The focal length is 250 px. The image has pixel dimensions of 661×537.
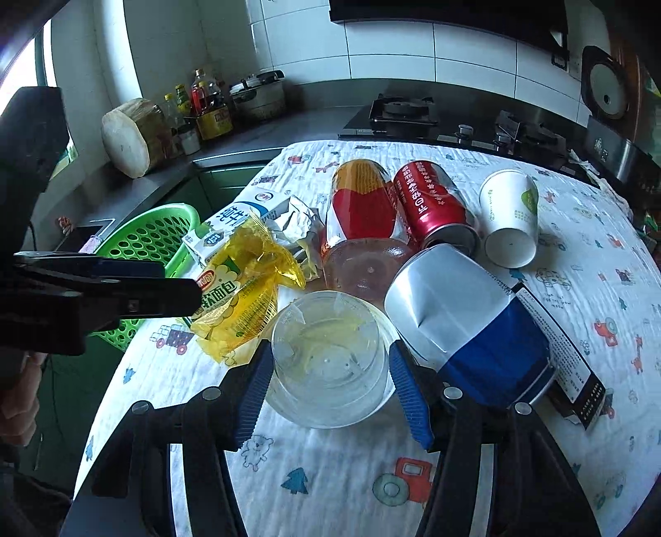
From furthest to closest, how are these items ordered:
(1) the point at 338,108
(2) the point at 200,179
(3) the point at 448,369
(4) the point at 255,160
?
(1) the point at 338,108
(2) the point at 200,179
(4) the point at 255,160
(3) the point at 448,369

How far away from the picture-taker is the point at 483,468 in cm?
10.2

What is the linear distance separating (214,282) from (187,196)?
2.162ft

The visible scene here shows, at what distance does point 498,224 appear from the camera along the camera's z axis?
178 millimetres

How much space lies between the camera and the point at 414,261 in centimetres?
14.1

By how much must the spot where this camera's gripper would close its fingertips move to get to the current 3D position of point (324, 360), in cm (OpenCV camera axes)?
(-0.4, 0.5, 0.1)

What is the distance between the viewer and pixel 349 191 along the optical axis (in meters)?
0.194

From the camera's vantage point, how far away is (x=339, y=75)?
75.1 cm

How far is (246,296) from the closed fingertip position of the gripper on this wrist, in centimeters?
6.2

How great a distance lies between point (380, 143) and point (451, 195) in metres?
0.329

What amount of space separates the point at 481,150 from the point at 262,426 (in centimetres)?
61.5

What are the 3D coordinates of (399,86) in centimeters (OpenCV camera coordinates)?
(26.1, -72.7, 71.8)

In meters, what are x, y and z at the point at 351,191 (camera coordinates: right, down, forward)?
(0.017, -0.071, 0.192)

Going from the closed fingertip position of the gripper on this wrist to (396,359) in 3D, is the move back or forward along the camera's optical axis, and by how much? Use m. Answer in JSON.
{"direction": "back", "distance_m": 0.024}

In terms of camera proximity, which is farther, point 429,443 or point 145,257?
point 145,257

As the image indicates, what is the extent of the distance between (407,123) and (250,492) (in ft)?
2.551

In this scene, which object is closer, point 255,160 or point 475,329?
point 475,329

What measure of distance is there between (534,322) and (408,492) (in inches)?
4.70

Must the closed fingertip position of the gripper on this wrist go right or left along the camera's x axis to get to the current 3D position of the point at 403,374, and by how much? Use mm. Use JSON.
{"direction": "right", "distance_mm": 29}

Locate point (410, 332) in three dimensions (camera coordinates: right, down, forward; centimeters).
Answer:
(4.5, 2.8, 13.4)

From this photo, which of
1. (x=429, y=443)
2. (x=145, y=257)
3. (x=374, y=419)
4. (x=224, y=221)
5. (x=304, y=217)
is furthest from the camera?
(x=145, y=257)

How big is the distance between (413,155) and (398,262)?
330mm

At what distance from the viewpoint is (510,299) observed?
118 millimetres

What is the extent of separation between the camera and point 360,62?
692 mm

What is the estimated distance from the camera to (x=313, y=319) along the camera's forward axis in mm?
139

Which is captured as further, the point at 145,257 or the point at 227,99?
the point at 227,99

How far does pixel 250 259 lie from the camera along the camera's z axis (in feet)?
0.520
